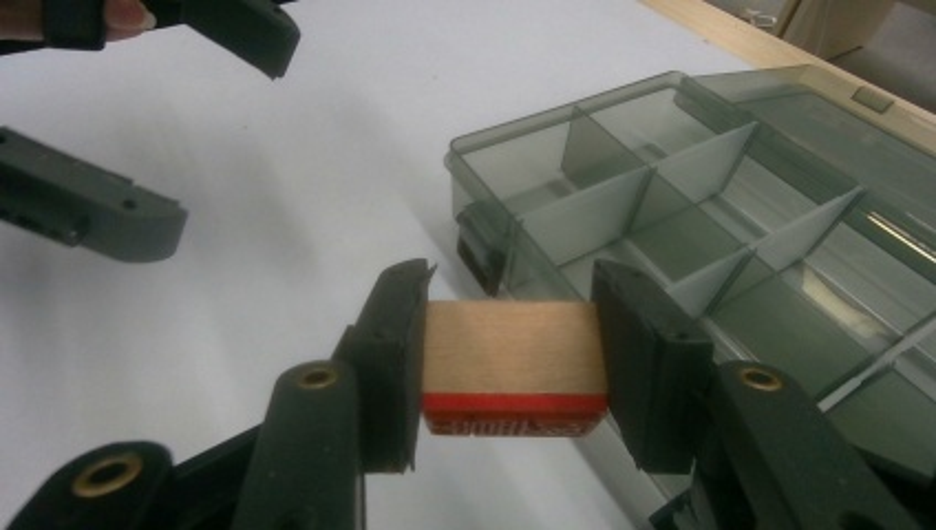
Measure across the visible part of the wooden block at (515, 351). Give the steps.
Actual span ≈ 2.3 cm
Opposite edges: (514, 433), (516, 302)
Span in pixels = √((516 - 514)² + (433 - 302)²) = 131 px
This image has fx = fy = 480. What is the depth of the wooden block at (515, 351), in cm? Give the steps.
Distance from the camera = focal length × actual span / span in pixels = 480 × 2.3 / 131 = 8.4 cm
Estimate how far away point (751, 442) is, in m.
0.05
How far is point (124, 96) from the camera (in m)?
0.28
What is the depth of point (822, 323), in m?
0.15
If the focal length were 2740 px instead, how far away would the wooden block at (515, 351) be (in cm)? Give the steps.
Distance from the camera = focal length × actual span / span in pixels = 2740 × 2.3 / 131 = 48.1 cm
